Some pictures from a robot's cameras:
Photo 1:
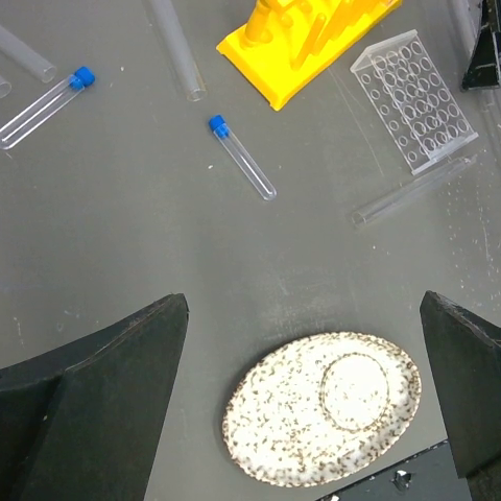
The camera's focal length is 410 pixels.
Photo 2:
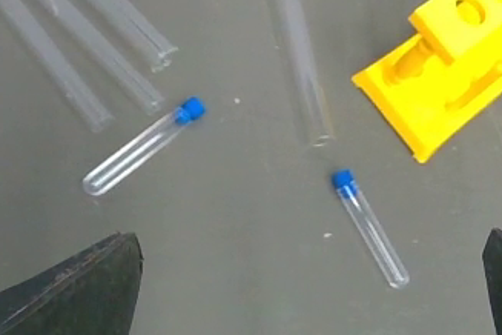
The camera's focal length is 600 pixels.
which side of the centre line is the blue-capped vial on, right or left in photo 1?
left
